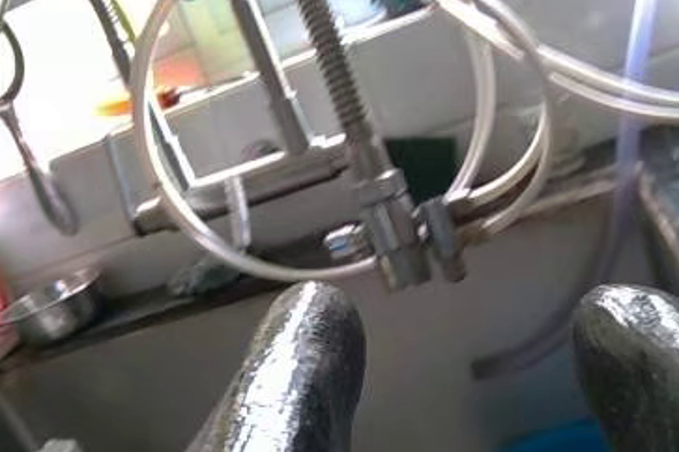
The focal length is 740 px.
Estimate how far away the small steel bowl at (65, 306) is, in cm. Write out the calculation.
Physical size ≈ 6.8 cm
Endpoints: (17, 328), (97, 292)
Apparent size = √((97 - 17)² + (328 - 292)²) = 88 px
Depth = focal length × physical size / apparent size = 740 × 6.8 / 88 = 57.2 cm
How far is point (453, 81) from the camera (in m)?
0.509
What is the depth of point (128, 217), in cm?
54.3
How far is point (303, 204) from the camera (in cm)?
54.2
